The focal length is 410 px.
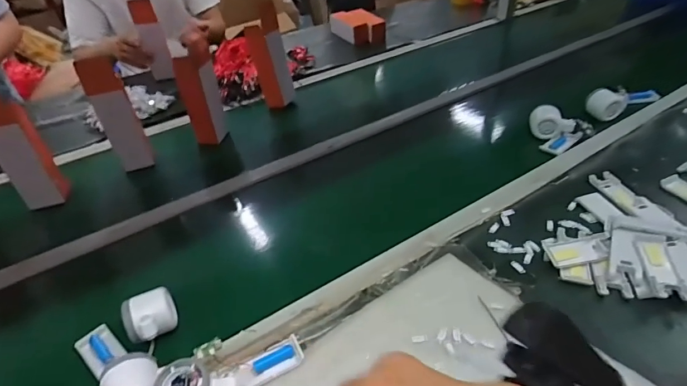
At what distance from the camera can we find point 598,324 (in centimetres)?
52.5

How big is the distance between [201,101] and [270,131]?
0.619 feet

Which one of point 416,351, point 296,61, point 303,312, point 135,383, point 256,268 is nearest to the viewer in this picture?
point 135,383

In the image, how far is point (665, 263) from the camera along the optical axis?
557 mm

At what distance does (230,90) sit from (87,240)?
0.551 meters

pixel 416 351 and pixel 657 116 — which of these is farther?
pixel 657 116

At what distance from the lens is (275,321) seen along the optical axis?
1.841 feet

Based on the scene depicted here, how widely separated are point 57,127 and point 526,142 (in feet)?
3.784

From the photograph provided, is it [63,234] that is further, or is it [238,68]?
[238,68]

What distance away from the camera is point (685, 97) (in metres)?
0.905

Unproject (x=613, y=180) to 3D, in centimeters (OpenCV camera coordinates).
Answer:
(47.2, -2.2, 71.8)

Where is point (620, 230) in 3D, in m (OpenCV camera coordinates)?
(0.402, 0.055, 0.595)

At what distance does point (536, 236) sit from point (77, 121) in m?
1.141

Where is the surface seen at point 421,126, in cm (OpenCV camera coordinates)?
(18.4, -15.8, 97.4)

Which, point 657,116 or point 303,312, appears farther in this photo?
point 657,116

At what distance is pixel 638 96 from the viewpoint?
96.5 cm

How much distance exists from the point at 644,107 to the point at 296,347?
3.027 ft

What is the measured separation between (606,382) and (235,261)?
2.747ft

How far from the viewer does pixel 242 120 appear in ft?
3.453

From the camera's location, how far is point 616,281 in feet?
1.848

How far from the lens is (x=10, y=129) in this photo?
719mm

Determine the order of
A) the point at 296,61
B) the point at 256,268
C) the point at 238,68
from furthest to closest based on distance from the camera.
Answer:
the point at 296,61 > the point at 238,68 > the point at 256,268

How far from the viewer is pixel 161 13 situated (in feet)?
4.784
